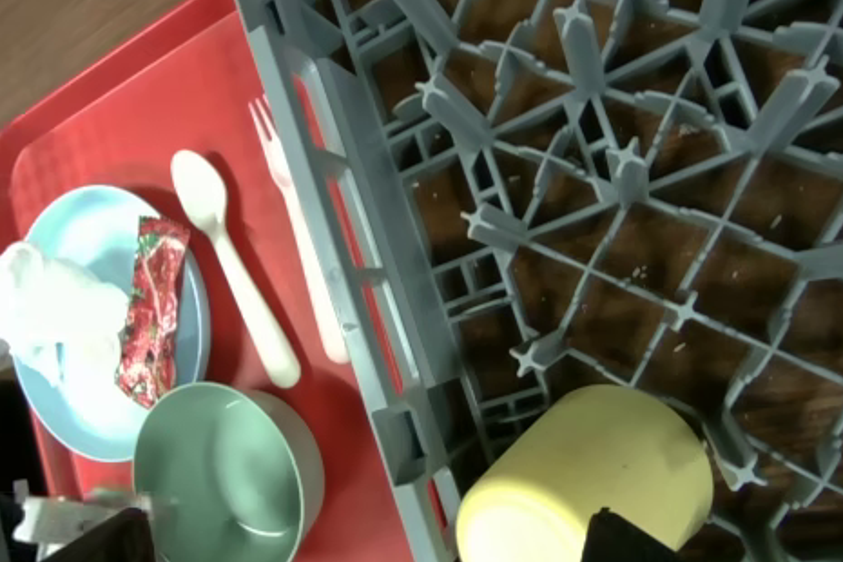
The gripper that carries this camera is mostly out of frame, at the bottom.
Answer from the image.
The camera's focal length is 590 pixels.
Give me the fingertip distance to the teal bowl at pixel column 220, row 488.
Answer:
30.4 centimeters
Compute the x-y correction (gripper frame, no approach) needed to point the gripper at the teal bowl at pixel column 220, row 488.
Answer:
9.6 centimeters left; 18.1 centimeters down
